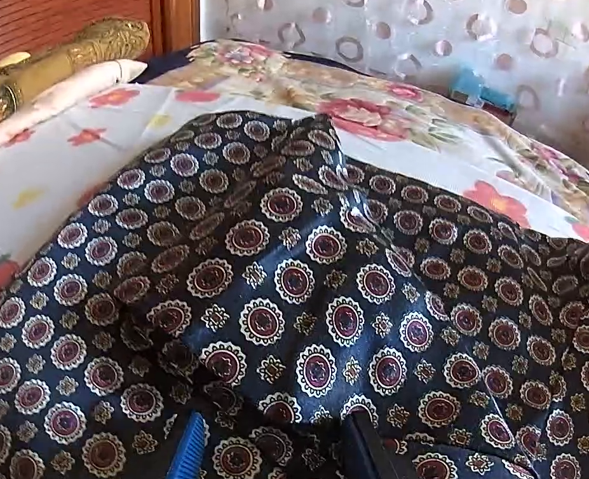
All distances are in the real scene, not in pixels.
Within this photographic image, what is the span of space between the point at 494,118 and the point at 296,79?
0.669 metres

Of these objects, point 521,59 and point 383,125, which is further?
point 521,59

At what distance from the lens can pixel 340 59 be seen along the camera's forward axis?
6.171 ft

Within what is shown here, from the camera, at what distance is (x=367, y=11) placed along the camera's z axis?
5.491ft

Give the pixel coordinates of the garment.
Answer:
[340, 304]

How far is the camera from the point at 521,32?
1.415m

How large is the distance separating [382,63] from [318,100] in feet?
3.185

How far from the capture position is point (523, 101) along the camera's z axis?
158.5cm

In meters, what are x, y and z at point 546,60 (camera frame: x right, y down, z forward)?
(1.159, -0.907, 1.425)

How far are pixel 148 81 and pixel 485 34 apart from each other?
1480mm

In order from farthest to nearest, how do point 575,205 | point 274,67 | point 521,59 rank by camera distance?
point 521,59 > point 274,67 > point 575,205

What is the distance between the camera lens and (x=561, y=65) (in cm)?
139.1

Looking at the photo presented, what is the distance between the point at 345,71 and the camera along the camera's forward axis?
1298 mm

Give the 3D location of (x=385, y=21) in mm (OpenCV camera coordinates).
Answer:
(442, -1086, 1677)

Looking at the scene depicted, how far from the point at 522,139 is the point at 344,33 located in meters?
1.089

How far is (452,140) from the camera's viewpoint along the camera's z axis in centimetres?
99.7

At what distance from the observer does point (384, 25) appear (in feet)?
5.550
